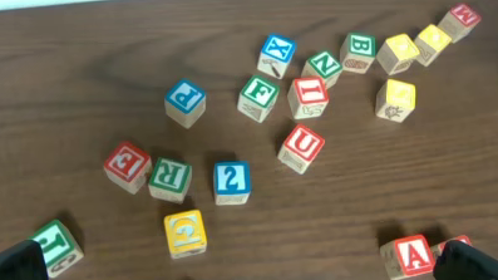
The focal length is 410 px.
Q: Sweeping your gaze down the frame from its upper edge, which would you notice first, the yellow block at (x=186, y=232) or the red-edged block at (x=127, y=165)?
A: the red-edged block
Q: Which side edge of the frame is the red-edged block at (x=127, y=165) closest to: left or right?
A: left
